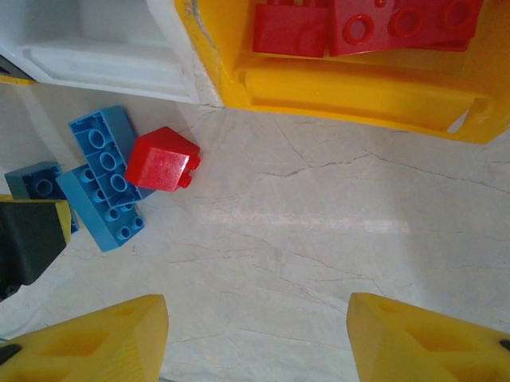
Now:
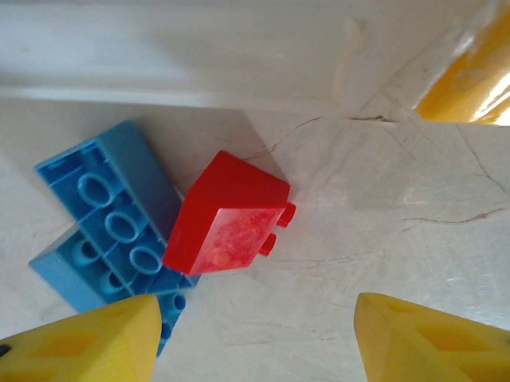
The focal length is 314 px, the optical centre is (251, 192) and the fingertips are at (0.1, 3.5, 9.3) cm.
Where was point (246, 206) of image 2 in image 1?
[167, 149]
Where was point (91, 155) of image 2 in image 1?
[97, 120]
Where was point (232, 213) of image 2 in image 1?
[159, 151]
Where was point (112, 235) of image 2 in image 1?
[103, 166]
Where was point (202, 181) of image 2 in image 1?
[148, 135]
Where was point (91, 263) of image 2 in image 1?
[89, 181]
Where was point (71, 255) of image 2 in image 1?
[79, 175]
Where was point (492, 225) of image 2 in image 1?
[301, 178]
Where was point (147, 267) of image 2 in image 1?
[119, 188]
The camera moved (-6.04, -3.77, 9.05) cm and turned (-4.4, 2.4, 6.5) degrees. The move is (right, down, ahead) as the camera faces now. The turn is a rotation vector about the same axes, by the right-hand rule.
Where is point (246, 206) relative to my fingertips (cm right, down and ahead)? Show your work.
In image 1: (167, 149)
Lens distortion: small
Corrected for the turn = (167, 149) rotated by (4.4, -2.4, -6.5) degrees = (146, 134)
Disparity in x = 146 - 246 = -100 px
Pixels from centre = 146 - 251 = -105 px
Depth = (focal length * move right - pixels from centre * move ahead) / disparity = (314 * (-6.04) - (-105) * 9.05) / (-100) = (-1896.56 - (-950.25)) / (-100) = -946.31 / (-100) = 9.5 cm
Right of the camera = (x - centre x) * depth / focal length = (246 - 251) * 9.5 / 314 = -0.2 cm
Down from the camera = (y - centre y) * depth / focal length = (206 - 192) * 9.5 / 314 = 0.4 cm
Offset = (right, down, depth) - fingertips = (-0.2, 0.4, 9.5) - (0.1, 3.5, 9.3) = (-0.3, -3.1, 0.2) cm
Would closing now pinch that exact spot? no
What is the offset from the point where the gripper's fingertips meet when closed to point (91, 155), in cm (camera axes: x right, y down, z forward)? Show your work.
In image 1: (97, 120)
Lens distortion: small
Corrected for the turn = (97, 120) rotated by (4.4, -2.4, -6.5) degrees = (68, 112)
Disparity in y = 112 - 155 = -43 px
Pixels from centre = 112 - 192 = -80 px
Depth = (focal length * move down - pixels from centre * move ahead) / disparity = (314 * (-3.77) - (-80) * 9.05) / (-43) = (-1183.78 - (-724)) / (-43) = -459.78 / (-43) = 10.7 cm
Right of the camera = (x - centre x) * depth / focal length = (91 - 251) * 10.7 / 314 = -5.5 cm
Down from the camera = (y - centre y) * depth / focal length = (155 - 192) * 10.7 / 314 = -1.3 cm
Offset = (right, down, depth) - fingertips = (-5.5, -1.3, 10.7) - (0.1, 3.5, 9.3) = (-5.6, -4.8, 1.4) cm
Would closing now pinch that exact spot? no
